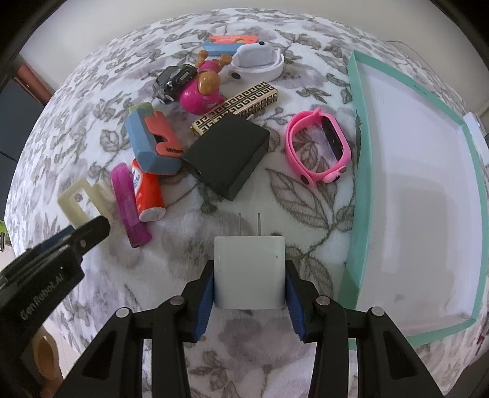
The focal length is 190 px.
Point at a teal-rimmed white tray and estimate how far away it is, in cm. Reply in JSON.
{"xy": [361, 171], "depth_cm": 12.0}
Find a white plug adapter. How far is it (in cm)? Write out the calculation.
Location: (249, 272)
Opposite edges: (214, 272), (285, 272)
Size in the image = 285 − 214 = 71 px
Actual size ≈ 4.0 cm
Depth = focal length × actual size / size in the image = 190 × 4.0 / 71 = 10.7 cm
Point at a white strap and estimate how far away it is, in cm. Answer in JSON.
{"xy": [257, 61], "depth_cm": 15.9}
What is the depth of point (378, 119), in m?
0.140
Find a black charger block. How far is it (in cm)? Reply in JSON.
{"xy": [229, 153], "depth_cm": 11.4}
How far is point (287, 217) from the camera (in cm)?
13.1
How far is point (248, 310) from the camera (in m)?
0.119
